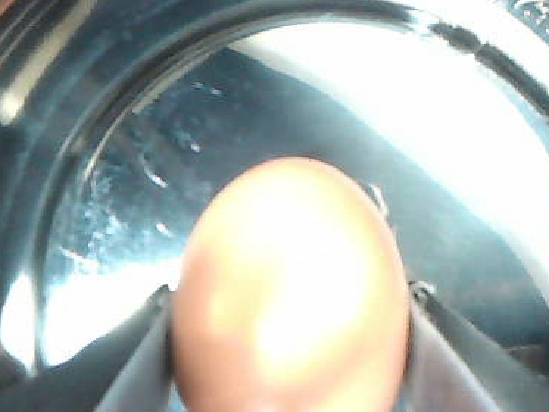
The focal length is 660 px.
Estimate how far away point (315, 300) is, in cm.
10.3
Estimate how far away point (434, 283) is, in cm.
16.3
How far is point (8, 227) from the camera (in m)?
0.150
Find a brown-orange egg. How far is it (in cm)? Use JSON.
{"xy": [289, 314], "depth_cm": 10.1}
